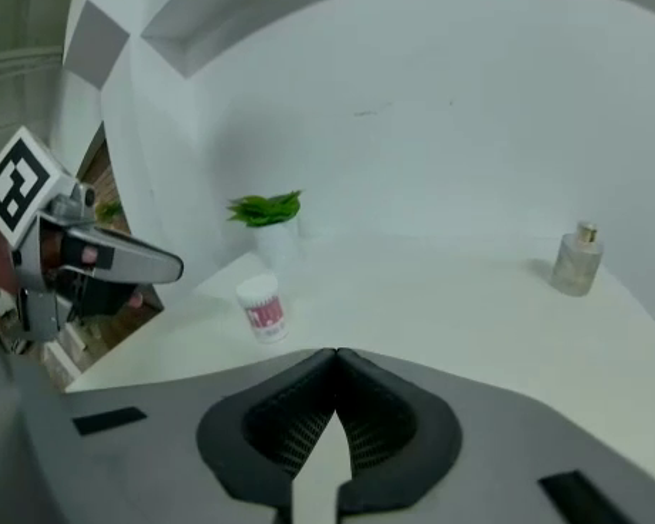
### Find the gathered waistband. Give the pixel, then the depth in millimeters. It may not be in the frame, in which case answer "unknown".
unknown

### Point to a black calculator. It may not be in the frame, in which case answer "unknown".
unknown

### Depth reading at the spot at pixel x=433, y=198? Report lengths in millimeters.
approx. 417 millimetres

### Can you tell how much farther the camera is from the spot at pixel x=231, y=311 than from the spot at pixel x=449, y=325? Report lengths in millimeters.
approx. 100 millimetres

